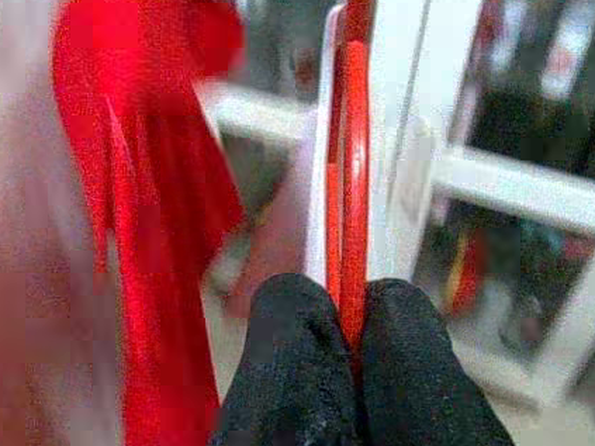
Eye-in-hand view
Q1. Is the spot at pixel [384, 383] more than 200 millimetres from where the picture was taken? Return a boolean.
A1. False

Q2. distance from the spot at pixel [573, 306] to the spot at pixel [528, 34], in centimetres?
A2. ~40.9 centimetres

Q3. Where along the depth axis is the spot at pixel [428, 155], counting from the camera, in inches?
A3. ~31.3 inches

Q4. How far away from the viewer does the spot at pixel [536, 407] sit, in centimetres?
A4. ~103.1 centimetres

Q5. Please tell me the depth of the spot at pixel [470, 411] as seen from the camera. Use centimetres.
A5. ~6.4 centimetres

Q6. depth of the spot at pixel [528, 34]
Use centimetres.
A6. ~71.2 centimetres

